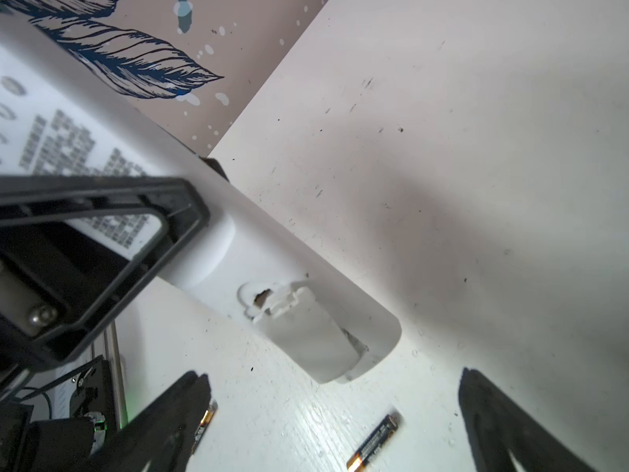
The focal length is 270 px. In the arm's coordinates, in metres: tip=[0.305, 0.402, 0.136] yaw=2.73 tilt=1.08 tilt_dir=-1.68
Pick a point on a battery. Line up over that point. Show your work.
Battery: at (387, 426)
Where the gripper would land: (414, 390)
Gap right in the picture ~ -0.021 m
Gap up in the picture ~ -0.020 m
Picture right, in the arm's axes = (cos(yaw), sin(yaw)) = (cos(2.73), sin(2.73)) = (-0.916, 0.400)
Picture up, in the arm's axes = (-sin(yaw), cos(yaw)) = (-0.400, -0.916)
Move = gap right * picture right + gap up * picture up = -0.021 * (-0.916, 0.400) + (-0.020) * (-0.400, -0.916) = (0.027, 0.010) m
Target = tip + move = (0.305, 0.402) + (0.027, 0.010) = (0.332, 0.412) m
Length of the move = sqrt(0.027**2 + 0.010**2) = 0.029 m
Lined up before the move (within 0.02 m)? 0.029 >= 0.02, so no
